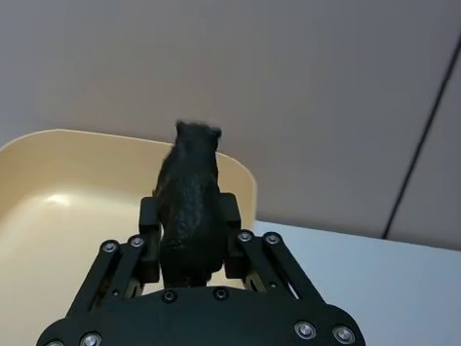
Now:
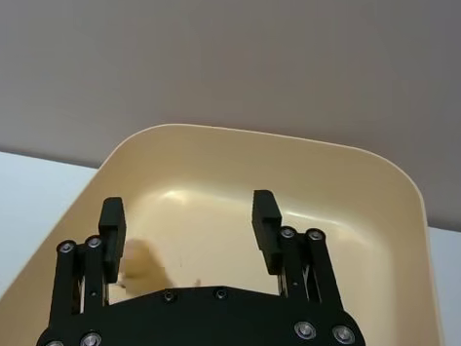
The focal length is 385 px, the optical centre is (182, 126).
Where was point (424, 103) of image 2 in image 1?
[262, 112]
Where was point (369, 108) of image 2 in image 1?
[223, 116]
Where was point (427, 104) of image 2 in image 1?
[264, 113]
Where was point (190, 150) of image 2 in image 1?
[77, 151]
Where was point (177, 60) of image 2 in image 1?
[69, 68]
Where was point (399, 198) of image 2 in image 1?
[244, 188]
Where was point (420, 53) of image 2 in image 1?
[255, 71]
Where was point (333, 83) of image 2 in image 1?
[195, 93]
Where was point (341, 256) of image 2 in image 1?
hidden
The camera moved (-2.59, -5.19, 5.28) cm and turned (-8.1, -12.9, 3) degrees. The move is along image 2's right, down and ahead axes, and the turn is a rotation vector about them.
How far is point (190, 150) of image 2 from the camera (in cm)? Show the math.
In image 1: (77, 151)
Lens distortion: small
With the camera's turn undone = (77, 151) rotated by (8.1, 12.9, -3) degrees = (166, 99)
Disparity in y = 99 - 150 = -51 px
Pixels from centre = 99 - 126 = -27 px
Depth = (focal length * move down - pixels from centre * move ahead) / disparity = (385 * (-5.19) - (-27) * 5.28) / (-51) = (-1998.15 - (-142.56)) / (-51) = -1855.59 / (-51) = 36.4 cm
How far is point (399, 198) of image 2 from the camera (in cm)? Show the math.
In image 1: (244, 188)
Lens distortion: small
With the camera's turn undone = (244, 188) rotated by (8.1, 12.9, -3) degrees = (339, 129)
Disparity in y = 129 - 198 = -69 px
Pixels from centre = 129 - 126 = 3 px
Depth = (focal length * move down - pixels from centre * move ahead) / disparity = (385 * (-5.19) - 3 * 5.28) / (-69) = (-1998.15 - 15.84) / (-69) = -2013.99 / (-69) = 29.2 cm
